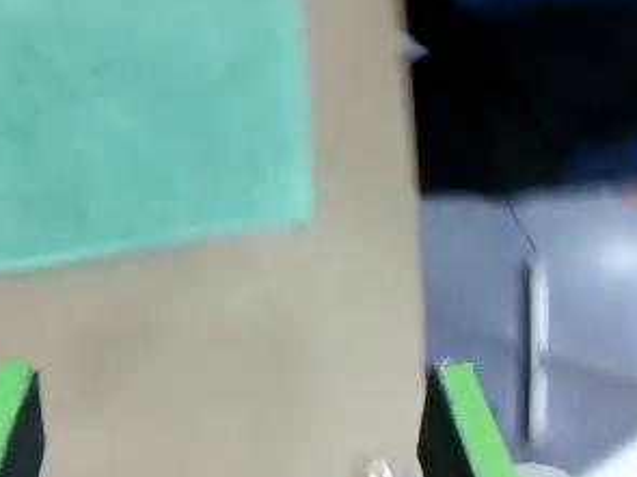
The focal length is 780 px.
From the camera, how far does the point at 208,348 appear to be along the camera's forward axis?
0.53 m

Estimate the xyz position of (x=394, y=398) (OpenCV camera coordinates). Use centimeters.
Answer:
(6.4, 13.1, 63.6)

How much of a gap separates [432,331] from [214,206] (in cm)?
145.6

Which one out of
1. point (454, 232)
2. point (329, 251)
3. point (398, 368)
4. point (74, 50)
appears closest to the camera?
point (74, 50)

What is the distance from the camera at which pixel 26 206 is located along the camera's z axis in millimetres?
444

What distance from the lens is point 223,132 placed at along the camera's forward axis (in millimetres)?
519

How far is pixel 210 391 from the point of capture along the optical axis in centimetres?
53.2

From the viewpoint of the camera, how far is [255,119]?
0.53m

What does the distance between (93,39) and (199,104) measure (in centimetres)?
8.4

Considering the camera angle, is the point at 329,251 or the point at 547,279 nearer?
the point at 329,251

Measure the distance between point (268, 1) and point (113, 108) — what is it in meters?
0.14

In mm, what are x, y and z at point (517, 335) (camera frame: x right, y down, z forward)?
(549, 269, 2108)

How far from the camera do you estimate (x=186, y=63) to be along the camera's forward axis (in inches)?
19.56

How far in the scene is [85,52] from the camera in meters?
0.46

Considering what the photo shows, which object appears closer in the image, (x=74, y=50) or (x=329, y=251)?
(x=74, y=50)

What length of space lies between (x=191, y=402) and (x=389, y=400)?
0.601ft

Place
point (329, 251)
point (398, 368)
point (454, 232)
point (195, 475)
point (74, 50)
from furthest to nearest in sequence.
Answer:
point (454, 232)
point (398, 368)
point (329, 251)
point (195, 475)
point (74, 50)

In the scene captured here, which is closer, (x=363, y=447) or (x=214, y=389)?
(x=214, y=389)

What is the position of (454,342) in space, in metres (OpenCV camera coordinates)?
(0.346, 0.262, 1.958)

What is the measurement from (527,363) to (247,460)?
172.5cm

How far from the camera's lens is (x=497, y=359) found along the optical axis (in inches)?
81.30

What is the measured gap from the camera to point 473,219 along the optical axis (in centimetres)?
196.2

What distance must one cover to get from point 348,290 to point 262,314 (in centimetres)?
7.9
